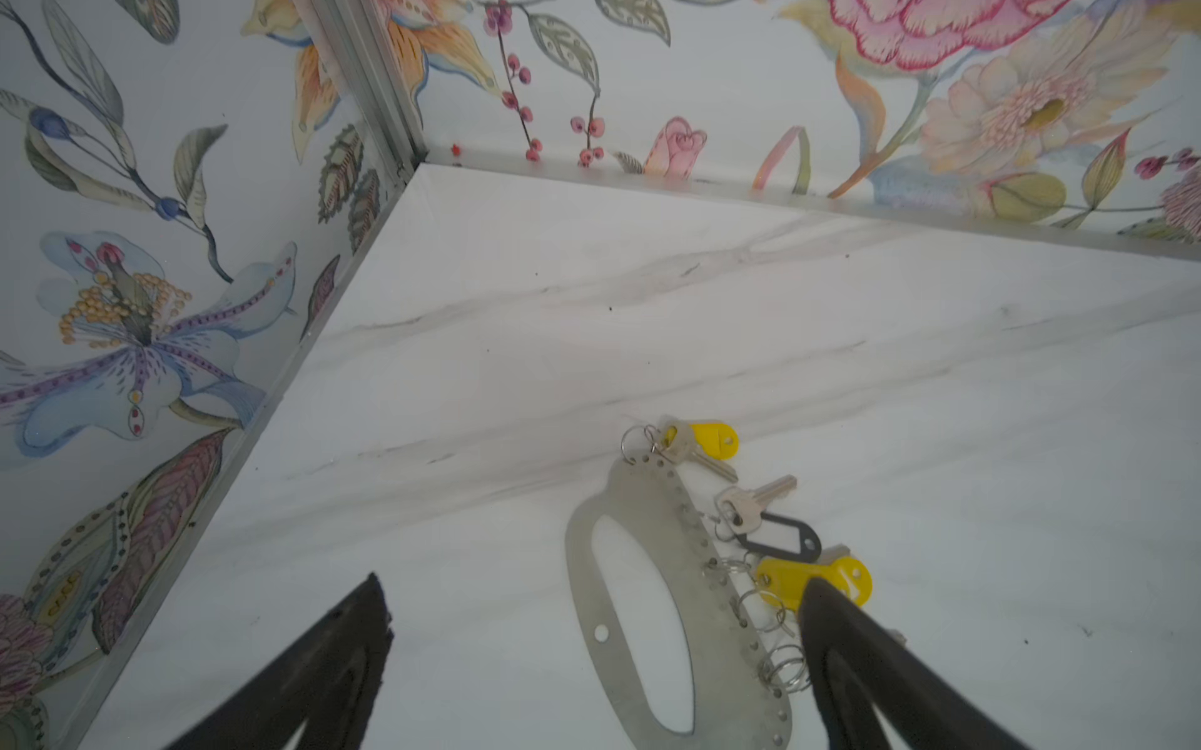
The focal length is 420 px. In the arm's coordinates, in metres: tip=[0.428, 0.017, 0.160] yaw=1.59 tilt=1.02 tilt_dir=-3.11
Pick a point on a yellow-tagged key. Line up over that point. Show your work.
Yellow-tagged key: pixel (782, 576)
Going straight down, the gripper lands at: (593, 628)
Gap right in the image: about 0.104 m
Gap up in the image: about 0.023 m
Image right, in the arm's axes = (cos(yaw), sin(yaw)) = (cos(1.59), sin(1.59)) = (-0.019, 1.000)
Image up, in the arm's axes = (-sin(yaw), cos(yaw)) = (-1.000, -0.019)
Move = gap right * image right + gap up * image up = 0.104 * (-0.019, 1.000) + 0.023 * (-1.000, -0.019) = (-0.025, 0.104) m
Target = tip + move = (0.428, 0.017) + (-0.025, 0.104) = (0.403, 0.121) m
Length of the move = sqrt((-0.025)^2 + 0.104^2) = 0.107 m
Lined up already (within 0.02 m)? 0.107 >= 0.02, so no
